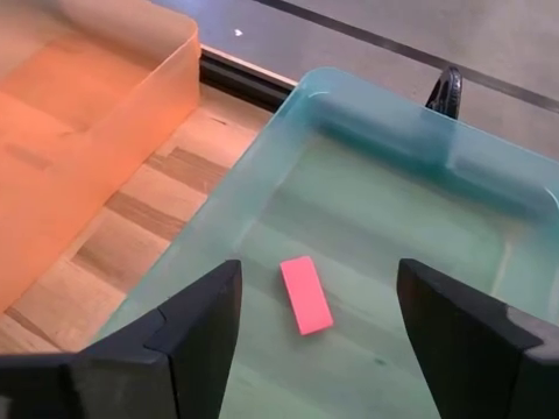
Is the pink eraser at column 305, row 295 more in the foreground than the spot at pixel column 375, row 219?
yep
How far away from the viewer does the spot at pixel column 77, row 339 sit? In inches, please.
Roughly 9.2 in from the viewpoint.
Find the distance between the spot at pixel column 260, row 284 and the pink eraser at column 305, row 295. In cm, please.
Around 3.2 cm, point to point.
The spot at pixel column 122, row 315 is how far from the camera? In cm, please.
18.0 cm, roughly.
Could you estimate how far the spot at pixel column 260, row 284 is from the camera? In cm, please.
Around 25.2 cm.
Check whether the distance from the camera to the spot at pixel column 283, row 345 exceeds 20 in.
nope
